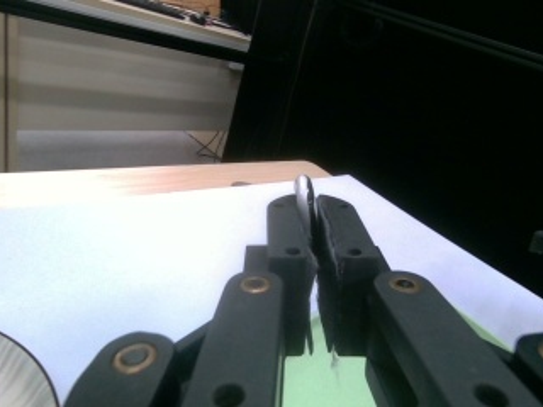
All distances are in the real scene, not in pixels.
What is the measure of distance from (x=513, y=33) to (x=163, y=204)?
1.154m

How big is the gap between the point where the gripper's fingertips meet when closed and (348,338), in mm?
40

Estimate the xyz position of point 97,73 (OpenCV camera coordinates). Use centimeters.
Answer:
(-64.2, -48.0, 135.2)

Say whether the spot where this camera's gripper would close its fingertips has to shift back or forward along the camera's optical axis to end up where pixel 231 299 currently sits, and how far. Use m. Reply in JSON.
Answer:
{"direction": "back", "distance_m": 0.046}

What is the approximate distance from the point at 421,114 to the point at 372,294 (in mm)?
1319

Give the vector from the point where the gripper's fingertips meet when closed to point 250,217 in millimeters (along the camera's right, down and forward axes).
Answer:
(-36, 10, 349)

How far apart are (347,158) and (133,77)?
90.7 centimetres

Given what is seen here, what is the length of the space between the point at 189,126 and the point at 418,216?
110.9 centimetres

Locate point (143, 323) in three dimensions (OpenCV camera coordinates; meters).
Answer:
(-0.097, 0.090, 0.277)

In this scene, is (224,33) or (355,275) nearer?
(355,275)

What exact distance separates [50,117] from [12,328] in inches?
51.66

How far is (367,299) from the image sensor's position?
76 mm

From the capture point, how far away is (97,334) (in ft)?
0.838

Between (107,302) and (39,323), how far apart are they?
0.151 feet

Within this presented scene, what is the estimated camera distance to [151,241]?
14.13 inches

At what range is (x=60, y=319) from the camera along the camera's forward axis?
10.06 inches

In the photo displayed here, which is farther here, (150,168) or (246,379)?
(150,168)

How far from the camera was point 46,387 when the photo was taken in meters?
0.187

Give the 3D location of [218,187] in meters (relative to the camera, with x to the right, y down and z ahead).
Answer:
(-0.080, -0.024, 0.549)

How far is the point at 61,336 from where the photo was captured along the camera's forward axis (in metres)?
0.246

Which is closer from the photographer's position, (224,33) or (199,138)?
(224,33)

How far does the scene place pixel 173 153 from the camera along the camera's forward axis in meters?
1.979

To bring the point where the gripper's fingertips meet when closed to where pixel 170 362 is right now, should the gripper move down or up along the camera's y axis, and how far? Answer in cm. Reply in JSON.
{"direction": "down", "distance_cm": 1.7}

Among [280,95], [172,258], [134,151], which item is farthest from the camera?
[134,151]

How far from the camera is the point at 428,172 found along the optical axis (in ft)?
4.121

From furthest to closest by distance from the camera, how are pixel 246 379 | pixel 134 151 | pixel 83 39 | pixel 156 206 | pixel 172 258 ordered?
pixel 134 151, pixel 83 39, pixel 156 206, pixel 172 258, pixel 246 379

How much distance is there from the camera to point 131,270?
31.8cm
